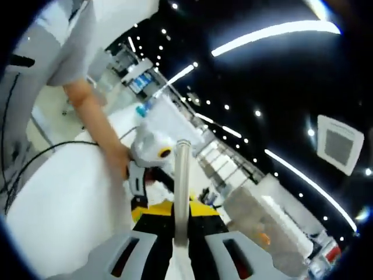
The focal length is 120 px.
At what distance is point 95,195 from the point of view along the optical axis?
0.170 meters

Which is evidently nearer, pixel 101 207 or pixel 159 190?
pixel 101 207

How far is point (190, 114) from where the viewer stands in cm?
622.3

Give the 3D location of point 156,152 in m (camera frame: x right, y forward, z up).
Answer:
(-0.046, 0.210, -0.015)

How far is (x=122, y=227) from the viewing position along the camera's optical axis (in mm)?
163

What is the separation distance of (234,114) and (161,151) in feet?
14.372

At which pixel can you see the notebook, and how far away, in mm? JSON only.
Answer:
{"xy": [181, 187], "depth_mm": 87}

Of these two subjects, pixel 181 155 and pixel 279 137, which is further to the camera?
pixel 279 137

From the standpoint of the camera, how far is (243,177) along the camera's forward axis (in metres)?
5.162

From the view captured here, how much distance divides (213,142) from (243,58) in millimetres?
4608

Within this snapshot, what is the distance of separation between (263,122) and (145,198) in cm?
369.4

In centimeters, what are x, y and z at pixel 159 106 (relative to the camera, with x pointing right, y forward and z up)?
(-13.4, 67.9, 21.3)

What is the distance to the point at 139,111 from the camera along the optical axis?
3.317ft

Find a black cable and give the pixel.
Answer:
(34, 157)

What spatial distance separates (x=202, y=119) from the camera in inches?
243.01

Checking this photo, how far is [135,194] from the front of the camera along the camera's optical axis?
18.2cm

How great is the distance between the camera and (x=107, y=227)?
0.456ft

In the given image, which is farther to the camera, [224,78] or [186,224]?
[224,78]

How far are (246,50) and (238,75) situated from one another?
83.8 cm

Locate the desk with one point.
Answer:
(64, 198)
